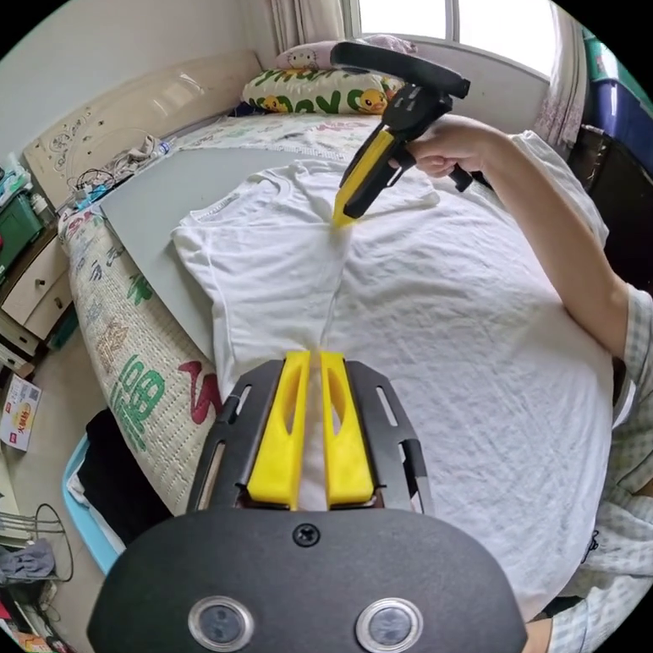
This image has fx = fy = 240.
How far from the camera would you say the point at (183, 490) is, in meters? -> about 0.223 m
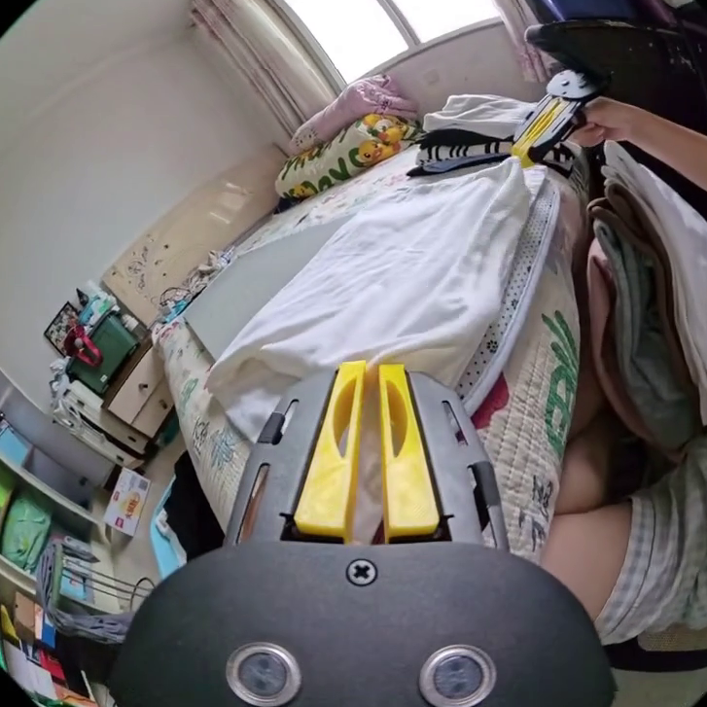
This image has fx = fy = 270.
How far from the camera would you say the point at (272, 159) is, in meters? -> about 3.088 m
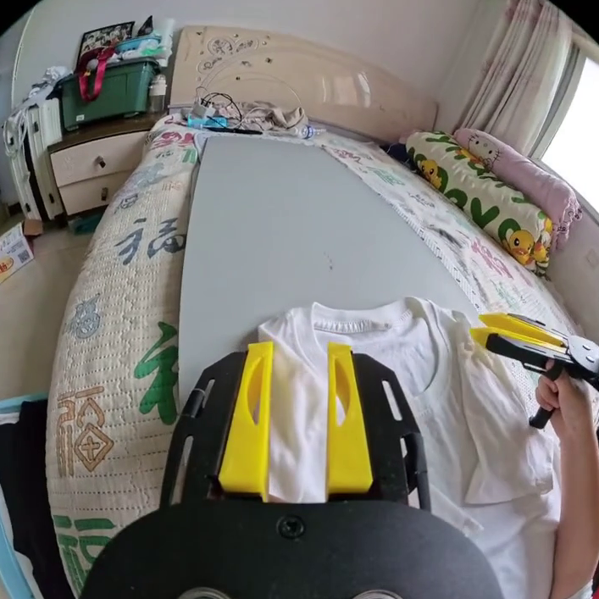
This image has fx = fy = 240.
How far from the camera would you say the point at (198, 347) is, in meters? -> about 0.276 m
